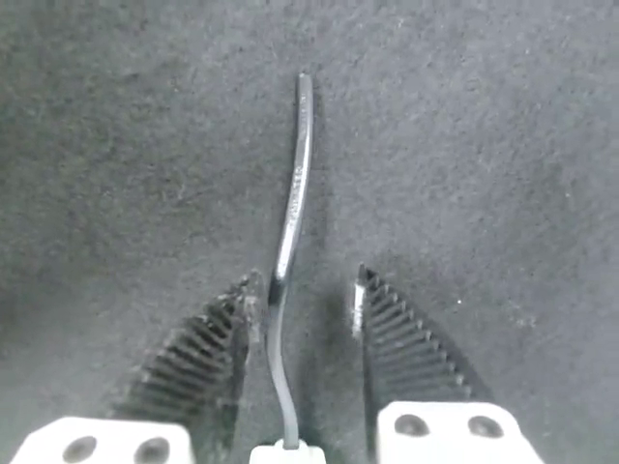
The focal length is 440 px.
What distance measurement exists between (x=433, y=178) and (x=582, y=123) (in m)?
0.051

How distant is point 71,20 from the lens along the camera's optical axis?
0.395ft

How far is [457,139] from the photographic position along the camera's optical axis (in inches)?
5.50

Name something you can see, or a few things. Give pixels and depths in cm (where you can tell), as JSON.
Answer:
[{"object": "counter", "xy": [503, 145], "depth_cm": 14.2}, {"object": "cable", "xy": [295, 193]}]

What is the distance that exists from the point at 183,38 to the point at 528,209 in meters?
0.122

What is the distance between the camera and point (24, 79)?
0.406ft

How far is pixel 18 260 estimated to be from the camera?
138 millimetres

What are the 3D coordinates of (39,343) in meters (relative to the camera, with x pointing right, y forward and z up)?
(-0.088, 0.147, -0.039)

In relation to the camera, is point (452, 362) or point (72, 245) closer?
point (452, 362)

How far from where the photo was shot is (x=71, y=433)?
7.3 cm

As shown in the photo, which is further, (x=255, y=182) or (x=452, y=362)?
(x=255, y=182)

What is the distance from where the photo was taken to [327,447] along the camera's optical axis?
169 millimetres

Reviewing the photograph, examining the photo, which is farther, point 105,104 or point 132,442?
point 105,104

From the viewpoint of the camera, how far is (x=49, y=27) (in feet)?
0.395

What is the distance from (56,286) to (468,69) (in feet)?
0.479

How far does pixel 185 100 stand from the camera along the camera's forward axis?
0.129 m

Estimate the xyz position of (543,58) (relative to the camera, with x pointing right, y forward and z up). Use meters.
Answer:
(0.073, 0.135, 0.051)

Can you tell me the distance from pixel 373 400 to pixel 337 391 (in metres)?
0.080
